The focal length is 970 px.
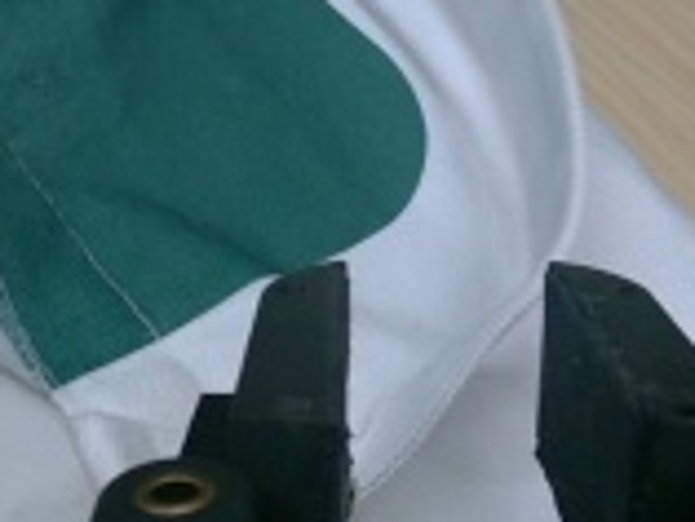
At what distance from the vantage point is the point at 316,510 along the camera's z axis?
0.08 metres

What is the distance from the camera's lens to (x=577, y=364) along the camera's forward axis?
9.1 centimetres

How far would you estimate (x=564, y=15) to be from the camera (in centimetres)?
36.7

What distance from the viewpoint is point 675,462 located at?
0.07 metres
